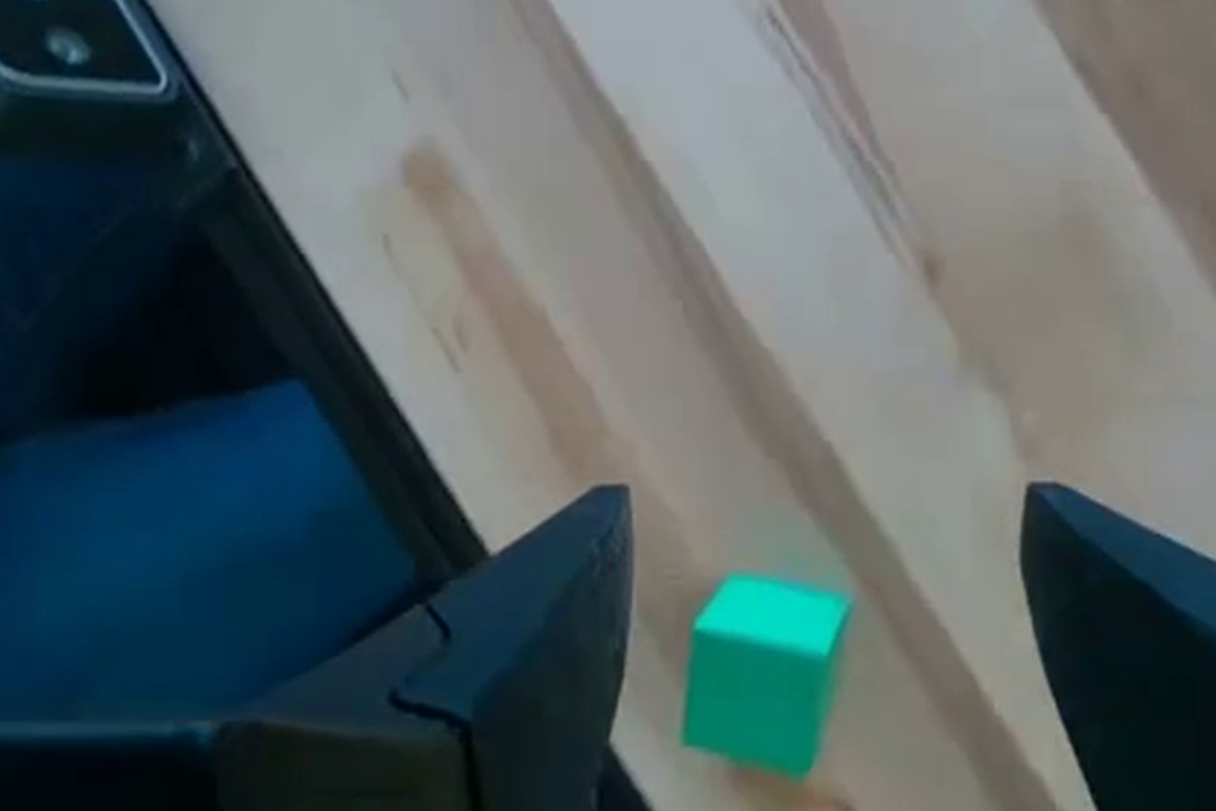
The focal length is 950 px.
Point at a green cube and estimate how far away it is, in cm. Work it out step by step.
Pixel: (762, 669)
Edge pixels: (741, 764), (779, 581)
Size in pixels = √((779 − 741)² + (764 − 581)²) = 187 px
Real size ≈ 4.1 cm
Distance = focal length × real size ÷ size in pixels = 950 × 4.1 ÷ 187 = 20.8 cm
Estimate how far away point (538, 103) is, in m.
0.225
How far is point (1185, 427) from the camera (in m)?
0.201
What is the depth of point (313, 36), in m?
0.237
